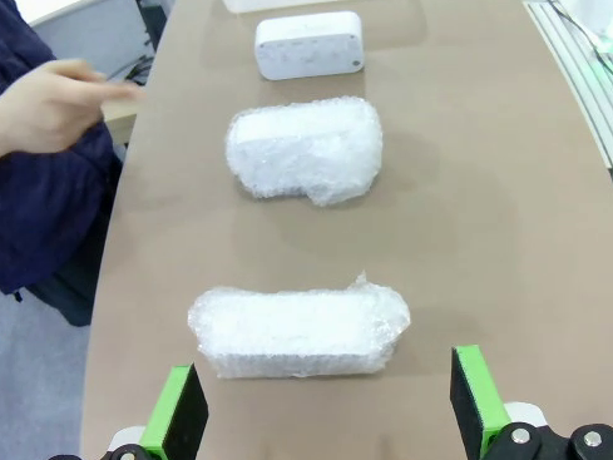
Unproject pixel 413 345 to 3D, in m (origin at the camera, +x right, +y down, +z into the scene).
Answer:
(0.097, 0.105, 0.397)

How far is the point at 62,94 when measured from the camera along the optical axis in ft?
1.169

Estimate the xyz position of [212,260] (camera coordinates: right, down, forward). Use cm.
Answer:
(-9.9, 3.1, 47.1)

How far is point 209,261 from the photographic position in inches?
18.56

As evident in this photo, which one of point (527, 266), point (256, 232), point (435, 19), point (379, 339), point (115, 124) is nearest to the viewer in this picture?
point (379, 339)

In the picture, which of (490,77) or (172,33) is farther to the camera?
(172,33)

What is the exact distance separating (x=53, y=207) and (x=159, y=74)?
25.2cm

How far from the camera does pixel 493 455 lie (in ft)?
0.275

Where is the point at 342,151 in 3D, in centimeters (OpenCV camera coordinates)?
(3.4, -7.4, 42.3)

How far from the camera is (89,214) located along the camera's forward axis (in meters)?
0.639

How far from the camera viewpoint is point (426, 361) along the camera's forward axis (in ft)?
1.270

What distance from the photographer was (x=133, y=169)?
1.816ft

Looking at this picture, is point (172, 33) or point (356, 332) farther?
point (172, 33)

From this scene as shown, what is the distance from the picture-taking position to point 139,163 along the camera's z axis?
55.6 centimetres

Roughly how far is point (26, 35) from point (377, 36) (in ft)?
1.666

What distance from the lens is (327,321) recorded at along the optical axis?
13.37 inches

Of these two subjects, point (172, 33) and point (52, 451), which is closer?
point (172, 33)

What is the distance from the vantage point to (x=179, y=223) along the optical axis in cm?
50.1

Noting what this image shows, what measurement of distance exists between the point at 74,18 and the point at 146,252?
2.875 m

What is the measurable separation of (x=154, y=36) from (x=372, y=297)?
1.775 metres

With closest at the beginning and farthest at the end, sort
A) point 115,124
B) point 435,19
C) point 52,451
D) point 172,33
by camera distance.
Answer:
1. point 435,19
2. point 172,33
3. point 52,451
4. point 115,124

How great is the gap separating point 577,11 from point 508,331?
0.781 meters

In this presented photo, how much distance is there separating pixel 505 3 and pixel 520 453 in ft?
2.399
